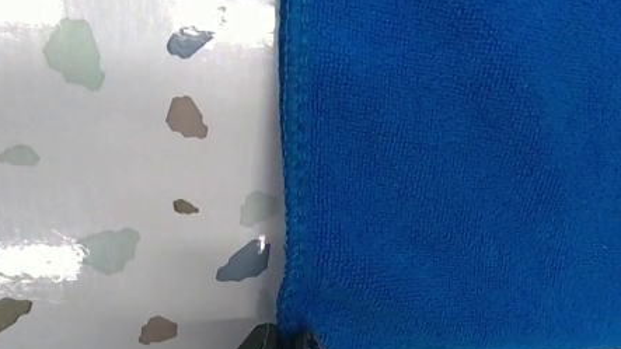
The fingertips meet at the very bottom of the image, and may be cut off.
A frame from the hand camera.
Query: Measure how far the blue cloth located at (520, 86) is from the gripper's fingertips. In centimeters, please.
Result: Around 9.3 cm.
